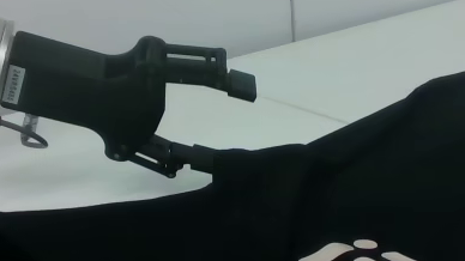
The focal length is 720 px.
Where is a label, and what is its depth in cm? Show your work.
Position in the image: (13, 85)
Opposite edges: (9, 102), (17, 67)
Apparent size = sqrt((17 - 9)**2 + (102 - 67)**2) = 36 px
Actual size ~ 2.2 cm
Depth = focal length * actual size / apparent size = 720 * 2.2 / 36 = 44.0 cm
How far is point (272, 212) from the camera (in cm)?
47.2
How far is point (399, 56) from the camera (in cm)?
82.5
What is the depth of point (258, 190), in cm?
50.0
